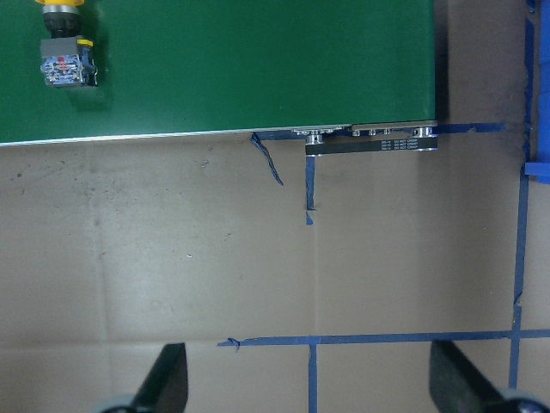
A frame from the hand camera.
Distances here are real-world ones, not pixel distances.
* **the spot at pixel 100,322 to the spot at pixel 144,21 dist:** 0.337 meters
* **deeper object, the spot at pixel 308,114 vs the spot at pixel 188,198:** the spot at pixel 188,198
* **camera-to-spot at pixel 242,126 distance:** 0.370 meters
